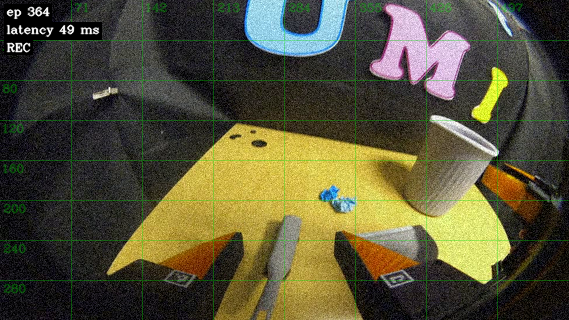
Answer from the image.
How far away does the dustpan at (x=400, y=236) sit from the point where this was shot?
about 33.2 cm
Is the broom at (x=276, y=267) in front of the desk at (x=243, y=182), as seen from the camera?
yes
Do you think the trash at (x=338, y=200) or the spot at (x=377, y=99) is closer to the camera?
the trash at (x=338, y=200)
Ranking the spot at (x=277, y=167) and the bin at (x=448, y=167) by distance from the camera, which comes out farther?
the spot at (x=277, y=167)
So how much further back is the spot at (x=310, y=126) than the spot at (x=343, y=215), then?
about 28.3 cm
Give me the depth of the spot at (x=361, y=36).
about 41.8 cm
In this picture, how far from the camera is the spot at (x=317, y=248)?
about 32.0 cm
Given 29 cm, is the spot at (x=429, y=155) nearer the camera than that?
no
